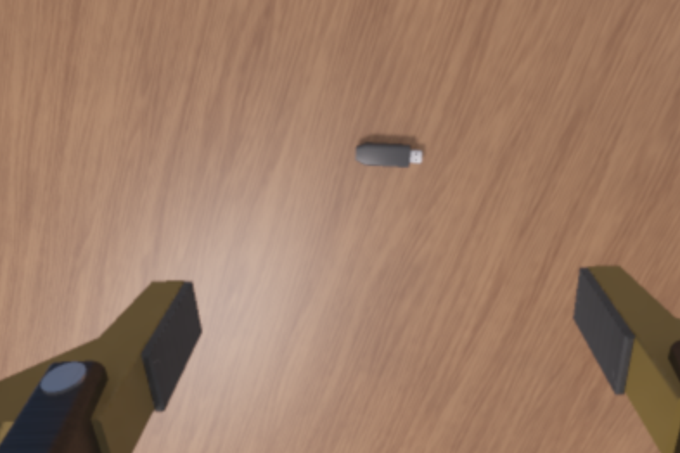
| tool-frame planar TCP move to pixel (526, 344) | Right 101 mm / down 194 mm. |
| gripper approach distance the plug at (386, 154) | 214 mm. |
| forward reach from the fingertips to pixel (526, 344) | 206 mm. |
